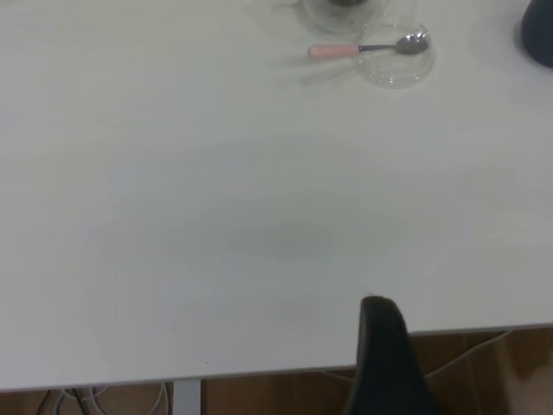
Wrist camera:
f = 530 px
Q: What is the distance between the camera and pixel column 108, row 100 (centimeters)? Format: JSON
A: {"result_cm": 56.3}
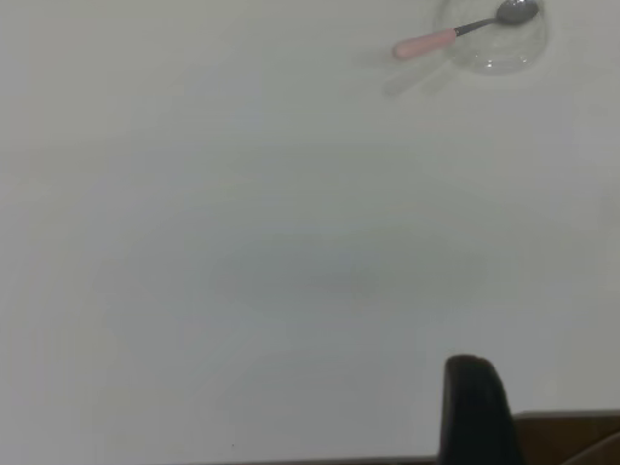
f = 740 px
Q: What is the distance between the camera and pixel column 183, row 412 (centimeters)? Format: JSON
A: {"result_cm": 46.2}
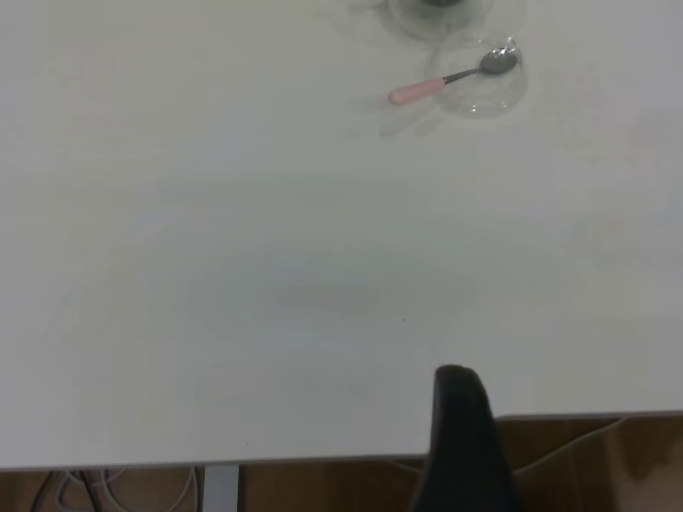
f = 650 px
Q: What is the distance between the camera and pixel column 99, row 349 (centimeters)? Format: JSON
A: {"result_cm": 47.7}
